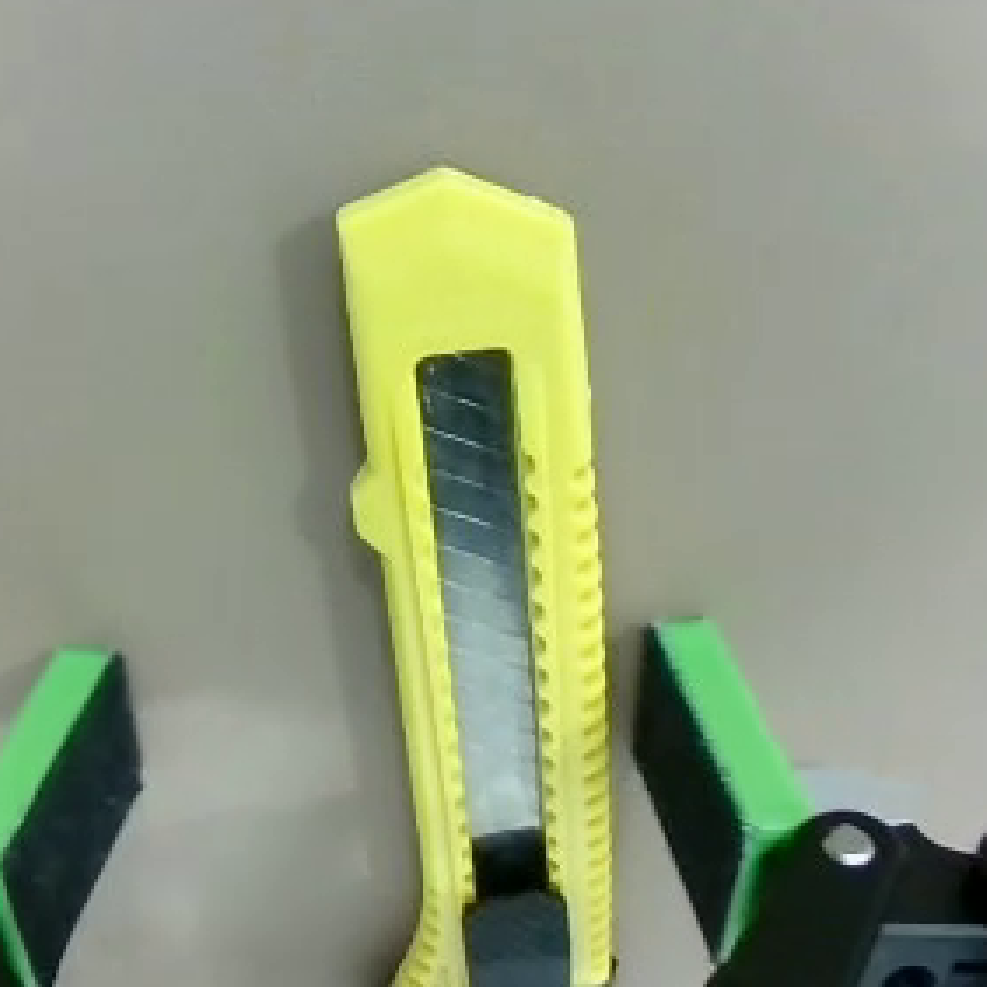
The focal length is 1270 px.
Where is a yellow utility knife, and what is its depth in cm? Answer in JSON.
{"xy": [474, 495], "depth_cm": 13.0}
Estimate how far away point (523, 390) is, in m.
0.125
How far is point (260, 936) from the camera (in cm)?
17.0
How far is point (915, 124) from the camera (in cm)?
12.4
